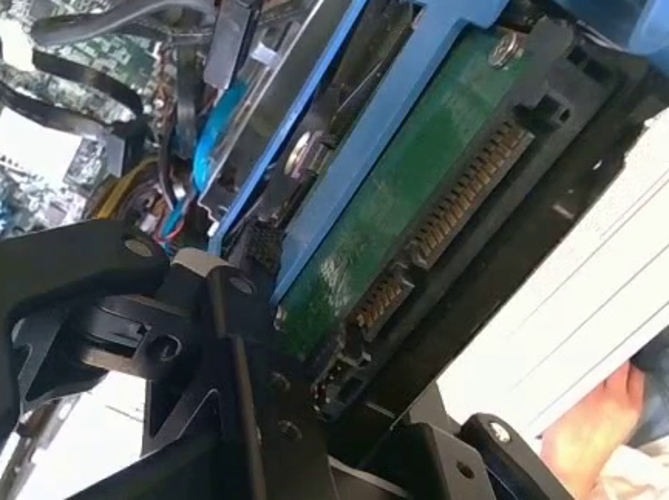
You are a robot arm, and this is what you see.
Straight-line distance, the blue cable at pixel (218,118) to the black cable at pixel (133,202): 7.3 centimeters.
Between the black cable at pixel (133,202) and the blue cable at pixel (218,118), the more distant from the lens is the black cable.
